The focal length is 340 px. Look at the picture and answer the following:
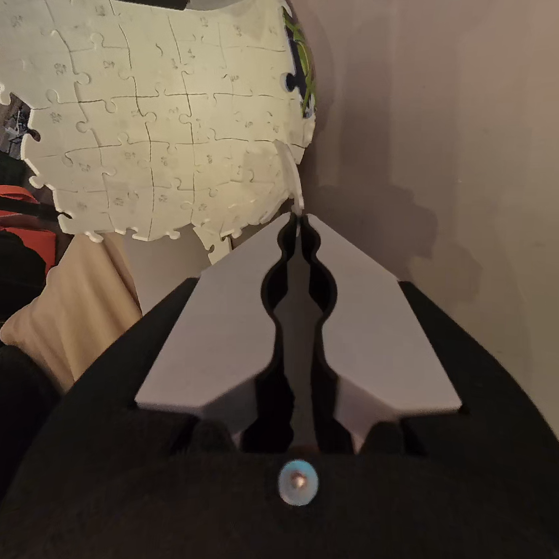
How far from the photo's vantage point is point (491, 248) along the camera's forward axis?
11.8 cm

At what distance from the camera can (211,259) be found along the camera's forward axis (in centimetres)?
20.8

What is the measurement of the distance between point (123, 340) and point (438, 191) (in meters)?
0.12

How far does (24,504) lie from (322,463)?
0.04 m

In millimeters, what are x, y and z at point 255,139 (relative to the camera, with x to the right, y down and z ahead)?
(-13, -78, 182)

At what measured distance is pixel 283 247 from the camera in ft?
0.39

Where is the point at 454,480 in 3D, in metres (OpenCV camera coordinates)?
(0.026, 0.029, 0.052)

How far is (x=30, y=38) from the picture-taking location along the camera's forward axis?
0.454 feet

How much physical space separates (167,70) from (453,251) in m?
0.17

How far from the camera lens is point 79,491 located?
0.06m

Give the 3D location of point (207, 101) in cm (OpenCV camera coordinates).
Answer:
(-4.0, -10.0, 18.2)

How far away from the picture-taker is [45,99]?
0.506 feet

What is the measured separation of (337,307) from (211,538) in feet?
0.17

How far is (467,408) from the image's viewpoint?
0.07m

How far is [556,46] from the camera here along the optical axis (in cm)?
10.7

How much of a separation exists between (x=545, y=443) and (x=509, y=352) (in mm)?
63

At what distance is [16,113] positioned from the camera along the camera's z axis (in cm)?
288.3
